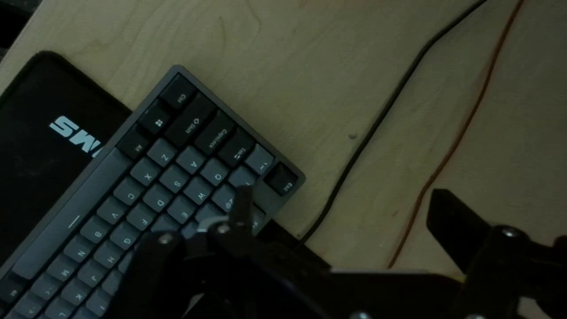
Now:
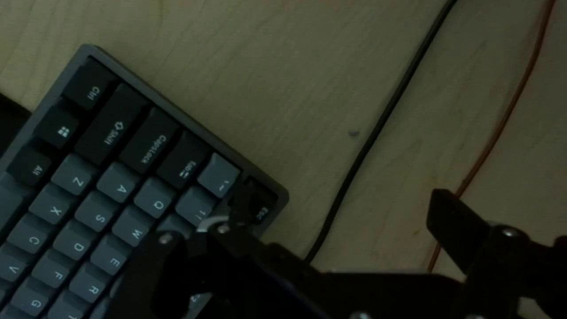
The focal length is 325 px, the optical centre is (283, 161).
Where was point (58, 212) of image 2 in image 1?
[149, 178]
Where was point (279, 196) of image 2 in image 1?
[298, 176]
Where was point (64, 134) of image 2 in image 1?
[159, 125]
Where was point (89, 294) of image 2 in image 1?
hidden
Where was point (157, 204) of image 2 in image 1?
[216, 176]
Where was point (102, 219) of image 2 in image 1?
[178, 184]
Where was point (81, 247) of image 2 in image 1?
[162, 203]
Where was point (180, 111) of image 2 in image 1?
[235, 113]
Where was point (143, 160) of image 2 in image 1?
[210, 145]
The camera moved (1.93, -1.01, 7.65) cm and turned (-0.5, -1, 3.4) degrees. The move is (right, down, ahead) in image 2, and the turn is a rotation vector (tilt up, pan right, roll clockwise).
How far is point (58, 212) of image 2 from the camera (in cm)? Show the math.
Same point in image 1: (149, 178)
Lens distortion: small
Without the rotation = (149, 178) rotated by (0.5, 1, -3.4) degrees = (157, 183)
Shift in x = 157 - 58 = 99 px
Pixels from centre = 157 - 283 = -126 px
Depth = (focal length * move right - pixels from centre * move ahead) / shift = (325 * 1.93 - (-126) * 7.65) / 99 = (627.25 - (-963.9)) / 99 = 1591.15 / 99 = 16.1 cm
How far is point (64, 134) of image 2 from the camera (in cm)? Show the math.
Same point in image 1: (159, 125)
Lens distortion: small
Without the rotation = (159, 125) rotated by (0.5, 1, -3.4) degrees = (163, 130)
Shift in x = 163 - 64 = 99 px
Pixels from centre = 163 - 283 = -120 px
Depth = (focal length * move right - pixels from centre * move ahead) / shift = (325 * 1.93 - (-120) * 7.65) / 99 = (627.25 - (-918)) / 99 = 1545.25 / 99 = 15.6 cm
